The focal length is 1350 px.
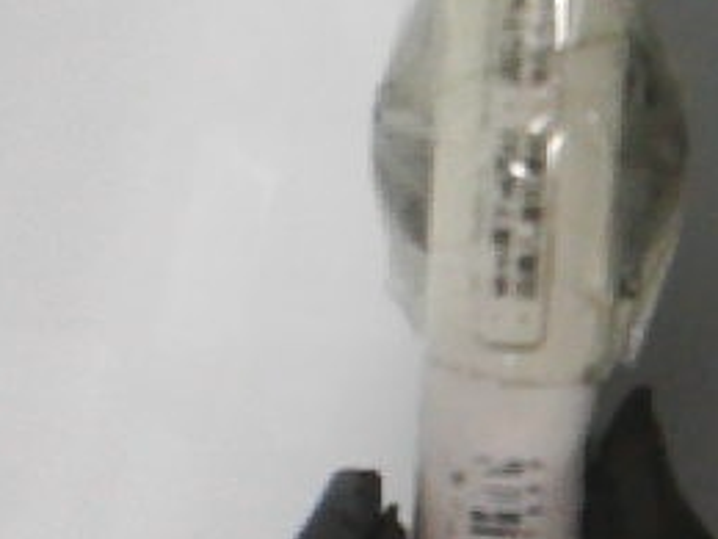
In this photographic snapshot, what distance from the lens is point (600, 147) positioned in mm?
107

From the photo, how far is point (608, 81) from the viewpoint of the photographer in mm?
107

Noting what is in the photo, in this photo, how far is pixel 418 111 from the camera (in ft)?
0.360

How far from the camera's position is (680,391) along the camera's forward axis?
102.3 centimetres

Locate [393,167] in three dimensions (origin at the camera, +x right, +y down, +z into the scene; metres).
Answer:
(0.003, -0.008, 0.113)

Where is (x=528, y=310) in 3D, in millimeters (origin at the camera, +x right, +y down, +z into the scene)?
(14, 3, 107)

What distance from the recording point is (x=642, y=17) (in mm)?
108

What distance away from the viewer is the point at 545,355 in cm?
10.8

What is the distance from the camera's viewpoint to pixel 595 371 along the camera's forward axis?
0.110m

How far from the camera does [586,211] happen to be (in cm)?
10.7

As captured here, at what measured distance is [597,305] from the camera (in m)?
0.109
